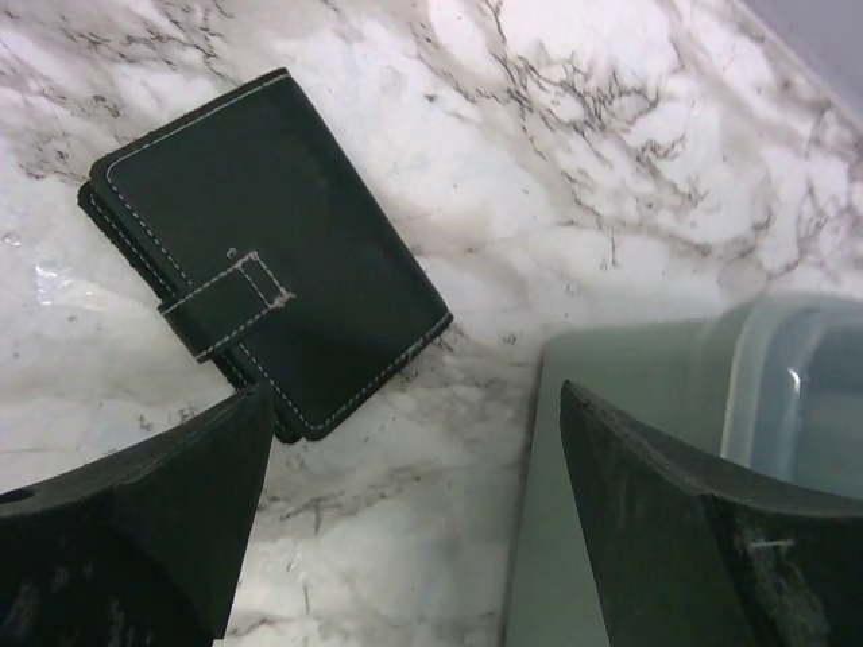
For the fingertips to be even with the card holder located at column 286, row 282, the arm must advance 1.5 inches.
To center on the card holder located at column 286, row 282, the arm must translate left.
